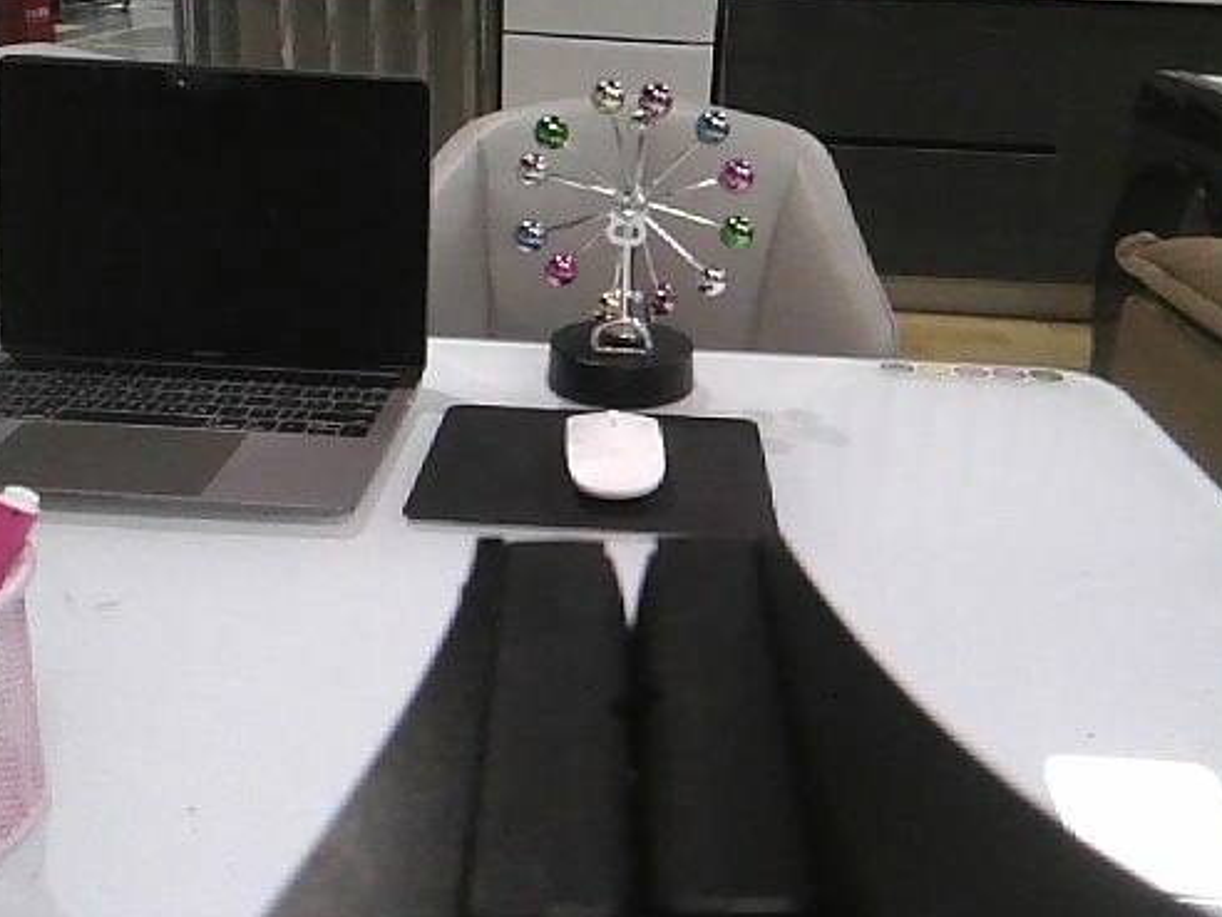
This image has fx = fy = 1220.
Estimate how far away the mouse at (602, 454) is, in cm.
70.4
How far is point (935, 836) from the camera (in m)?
0.075
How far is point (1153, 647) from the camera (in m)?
0.586
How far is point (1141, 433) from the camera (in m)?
0.826
